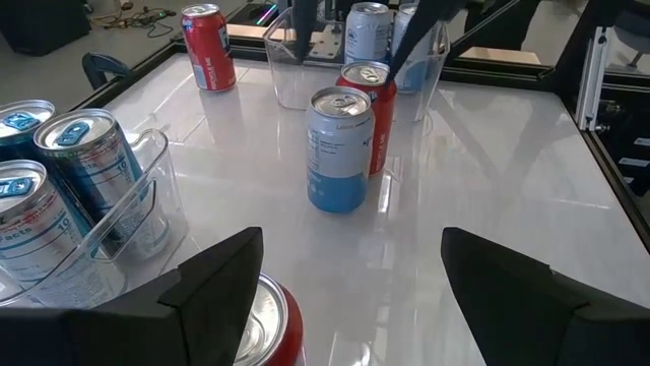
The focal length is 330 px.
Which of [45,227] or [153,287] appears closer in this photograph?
[153,287]

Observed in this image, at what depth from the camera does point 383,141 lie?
0.379m

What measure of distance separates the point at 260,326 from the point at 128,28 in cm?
401.6

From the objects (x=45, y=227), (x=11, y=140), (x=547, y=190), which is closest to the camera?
(x=45, y=227)

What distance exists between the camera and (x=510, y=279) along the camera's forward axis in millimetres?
73

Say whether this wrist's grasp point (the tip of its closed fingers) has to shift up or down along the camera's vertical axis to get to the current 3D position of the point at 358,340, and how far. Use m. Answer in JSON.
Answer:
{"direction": "down", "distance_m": 0.109}

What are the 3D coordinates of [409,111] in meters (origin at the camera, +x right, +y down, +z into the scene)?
(0.123, -0.111, 0.491)

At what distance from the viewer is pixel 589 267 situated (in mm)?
325

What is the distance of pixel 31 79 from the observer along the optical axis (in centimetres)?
248.7

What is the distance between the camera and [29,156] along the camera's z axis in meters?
0.236

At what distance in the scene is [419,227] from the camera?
0.358 m

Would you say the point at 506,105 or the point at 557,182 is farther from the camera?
the point at 506,105

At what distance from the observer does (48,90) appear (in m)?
2.371

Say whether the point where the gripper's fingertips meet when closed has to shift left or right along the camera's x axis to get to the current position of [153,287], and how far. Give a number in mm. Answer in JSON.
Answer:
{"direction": "left", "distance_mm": 45}

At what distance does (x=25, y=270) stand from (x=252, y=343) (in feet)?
0.545

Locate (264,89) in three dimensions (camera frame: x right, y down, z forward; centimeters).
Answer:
(-11.0, -16.7, 57.2)

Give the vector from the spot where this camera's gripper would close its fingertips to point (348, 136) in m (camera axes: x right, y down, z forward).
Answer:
(0.009, -0.063, 0.184)

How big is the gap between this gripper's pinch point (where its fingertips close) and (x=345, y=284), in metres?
0.213

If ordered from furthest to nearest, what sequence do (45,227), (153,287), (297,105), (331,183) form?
(297,105), (331,183), (45,227), (153,287)

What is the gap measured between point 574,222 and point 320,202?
0.287 m

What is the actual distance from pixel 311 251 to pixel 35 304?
21.7 cm

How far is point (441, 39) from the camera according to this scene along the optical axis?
446 mm

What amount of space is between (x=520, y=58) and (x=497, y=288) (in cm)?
72.8

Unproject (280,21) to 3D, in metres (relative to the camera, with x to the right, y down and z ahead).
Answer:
(-0.076, -0.266, 0.532)

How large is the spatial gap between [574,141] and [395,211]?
31.6 centimetres

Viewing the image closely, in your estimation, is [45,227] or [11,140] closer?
[45,227]

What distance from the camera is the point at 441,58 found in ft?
1.423
